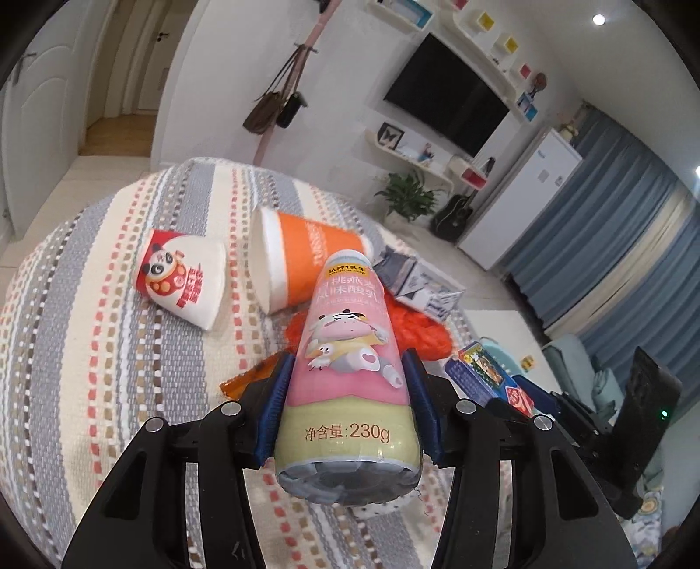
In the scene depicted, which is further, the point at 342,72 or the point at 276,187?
the point at 342,72

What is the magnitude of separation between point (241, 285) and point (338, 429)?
189mm

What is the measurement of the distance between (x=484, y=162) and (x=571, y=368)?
1963 mm

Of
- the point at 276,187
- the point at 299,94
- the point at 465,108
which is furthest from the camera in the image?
the point at 465,108

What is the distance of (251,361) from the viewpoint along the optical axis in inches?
7.50

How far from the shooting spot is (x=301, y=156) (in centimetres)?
164.6

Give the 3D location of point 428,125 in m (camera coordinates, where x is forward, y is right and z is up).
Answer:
(1.656, 0.563, 1.204)

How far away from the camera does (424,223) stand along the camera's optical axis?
101.28 inches

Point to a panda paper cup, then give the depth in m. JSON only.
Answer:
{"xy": [184, 280], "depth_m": 0.164}

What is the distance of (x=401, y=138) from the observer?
5.772 ft

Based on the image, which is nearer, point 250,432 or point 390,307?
point 250,432

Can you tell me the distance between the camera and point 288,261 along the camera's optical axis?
19.7 cm

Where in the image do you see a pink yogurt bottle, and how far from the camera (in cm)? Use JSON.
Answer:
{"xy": [348, 372], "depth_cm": 8.8}

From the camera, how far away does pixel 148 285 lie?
0.15m

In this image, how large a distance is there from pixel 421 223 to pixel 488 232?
2.333 feet

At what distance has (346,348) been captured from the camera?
0.319 feet

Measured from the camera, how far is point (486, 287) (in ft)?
8.02

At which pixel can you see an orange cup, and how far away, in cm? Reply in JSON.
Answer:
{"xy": [306, 263], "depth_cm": 20.6}

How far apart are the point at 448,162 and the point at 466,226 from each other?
803 millimetres

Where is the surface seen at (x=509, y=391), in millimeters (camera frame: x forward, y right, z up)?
(166, 117, -76)
